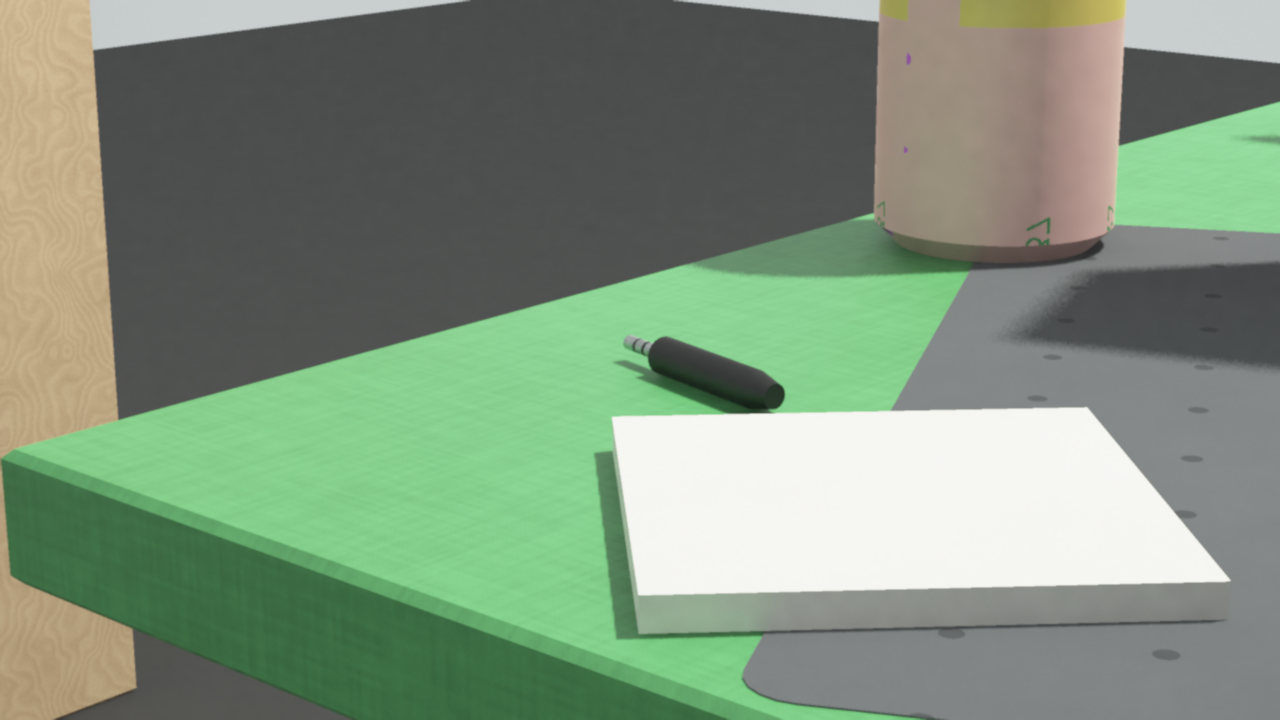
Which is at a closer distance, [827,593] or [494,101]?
[827,593]

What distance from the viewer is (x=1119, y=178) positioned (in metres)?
0.737

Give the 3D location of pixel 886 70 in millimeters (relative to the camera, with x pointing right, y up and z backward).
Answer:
(67, 79, -629)

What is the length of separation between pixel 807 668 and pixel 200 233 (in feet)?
11.050

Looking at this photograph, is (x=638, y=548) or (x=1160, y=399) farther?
(x=1160, y=399)

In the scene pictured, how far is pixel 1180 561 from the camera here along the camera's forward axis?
1.270 ft

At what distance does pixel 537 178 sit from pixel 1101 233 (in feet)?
11.336

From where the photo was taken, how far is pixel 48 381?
71.65 inches

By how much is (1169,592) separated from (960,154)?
0.829 feet

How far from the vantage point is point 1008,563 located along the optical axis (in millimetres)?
386

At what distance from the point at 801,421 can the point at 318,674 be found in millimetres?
112

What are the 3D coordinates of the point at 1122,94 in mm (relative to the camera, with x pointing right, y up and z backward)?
(1032, 568, -4917)

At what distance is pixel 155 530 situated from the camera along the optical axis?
44.0 cm

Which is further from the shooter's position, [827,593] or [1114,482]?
[1114,482]

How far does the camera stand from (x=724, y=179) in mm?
4045

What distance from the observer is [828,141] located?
439.6cm

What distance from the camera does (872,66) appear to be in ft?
17.421
